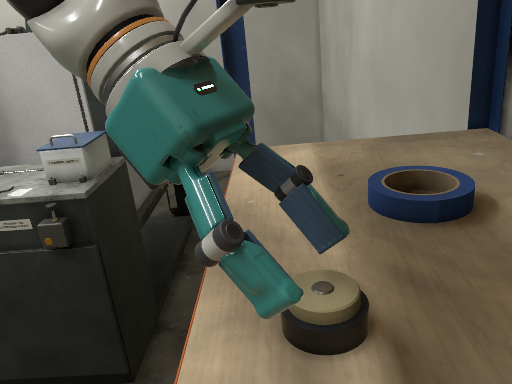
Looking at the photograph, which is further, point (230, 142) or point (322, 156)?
point (322, 156)

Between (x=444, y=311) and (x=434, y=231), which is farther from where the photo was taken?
(x=434, y=231)

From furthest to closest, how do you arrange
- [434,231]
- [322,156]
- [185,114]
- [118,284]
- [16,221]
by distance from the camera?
[118,284] → [16,221] → [322,156] → [434,231] → [185,114]

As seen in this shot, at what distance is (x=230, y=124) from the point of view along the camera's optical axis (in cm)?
24.7

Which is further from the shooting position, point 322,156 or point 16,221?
point 16,221

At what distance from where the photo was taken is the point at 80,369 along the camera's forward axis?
1.512m

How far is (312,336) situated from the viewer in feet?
0.915

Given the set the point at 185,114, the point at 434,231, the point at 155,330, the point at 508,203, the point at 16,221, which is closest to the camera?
the point at 185,114

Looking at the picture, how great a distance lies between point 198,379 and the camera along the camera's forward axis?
27.3 cm

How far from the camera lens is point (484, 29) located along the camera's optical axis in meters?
0.699

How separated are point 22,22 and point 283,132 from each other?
223.0 cm

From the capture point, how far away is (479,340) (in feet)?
0.923

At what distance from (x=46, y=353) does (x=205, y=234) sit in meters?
1.548

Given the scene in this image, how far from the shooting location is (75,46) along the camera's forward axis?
23.8cm

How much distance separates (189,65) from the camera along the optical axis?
248 mm

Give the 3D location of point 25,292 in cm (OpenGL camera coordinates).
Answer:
(-75.0, -32.7, -140.2)

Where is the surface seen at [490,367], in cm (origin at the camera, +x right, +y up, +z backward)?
(14.1, -10.6, -26.0)

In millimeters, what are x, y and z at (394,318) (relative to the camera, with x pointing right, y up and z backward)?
(99, -91, -309)

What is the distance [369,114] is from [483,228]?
1.405 m

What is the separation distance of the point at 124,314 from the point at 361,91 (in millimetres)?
1322

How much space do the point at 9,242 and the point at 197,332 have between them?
4.179ft

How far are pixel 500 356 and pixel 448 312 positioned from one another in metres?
0.047

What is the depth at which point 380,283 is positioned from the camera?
1.152ft
